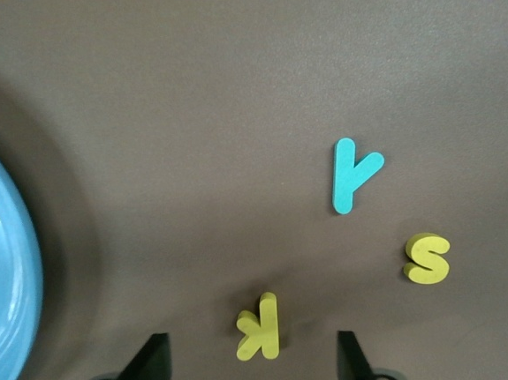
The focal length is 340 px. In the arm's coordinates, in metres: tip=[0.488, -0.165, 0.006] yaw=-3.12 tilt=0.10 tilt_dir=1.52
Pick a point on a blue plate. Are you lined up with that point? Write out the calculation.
Blue plate: at (17, 274)
Spot straight below the gripper: (255, 333)
Offset right in the image ~ -0.113 m
Offset up in the image ~ 0.035 m
Image right, in the arm's axes = (cos(yaw), sin(yaw)) = (cos(-3.12), sin(-3.12)) = (-1.000, -0.022)
Image up, in the arm's axes = (-sin(yaw), cos(yaw)) = (0.022, -1.000)
Move = offset right * image right + offset up * image up = -0.113 * (-1.000, -0.022) + 0.035 * (0.022, -1.000) = (0.114, -0.033) m
Goal = tip + move = (0.488, -0.165) + (0.114, -0.033) = (0.602, -0.198) m
Distance to move = sqrt(0.114**2 + (-0.033)**2) = 0.119 m
Lined up (within 0.02 m)? 0.119 >= 0.02, so no
